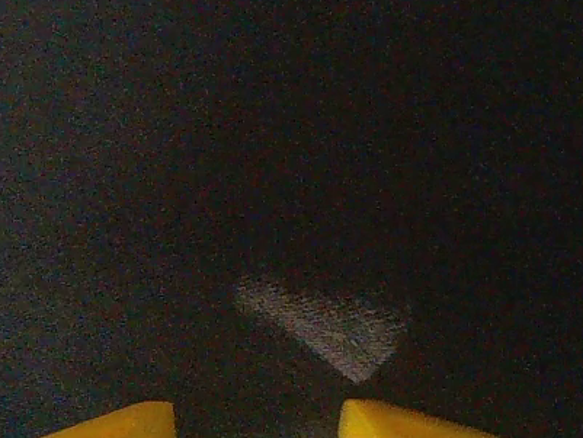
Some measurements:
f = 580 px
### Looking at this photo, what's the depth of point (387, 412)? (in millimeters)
The camera sees point (387, 412) at a depth of 83 mm.

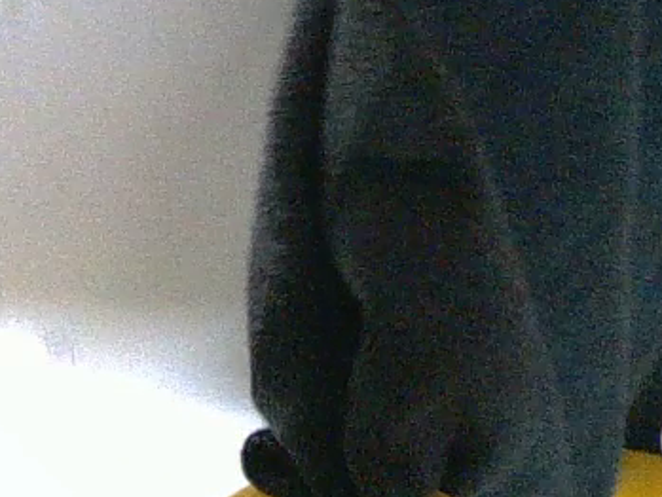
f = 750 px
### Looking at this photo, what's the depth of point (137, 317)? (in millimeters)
The camera sees point (137, 317) at a depth of 107 mm.

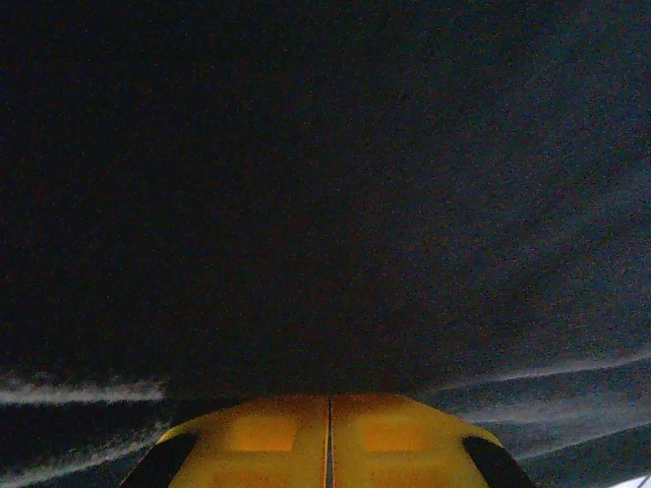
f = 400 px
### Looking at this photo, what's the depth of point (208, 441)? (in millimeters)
The camera sees point (208, 441) at a depth of 63 mm.

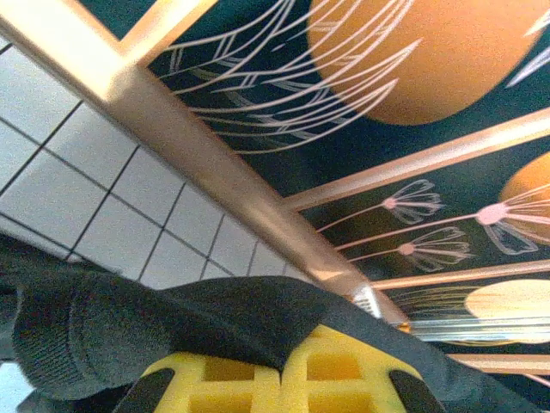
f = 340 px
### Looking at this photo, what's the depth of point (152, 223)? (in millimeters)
The camera sees point (152, 223) at a depth of 533 mm.

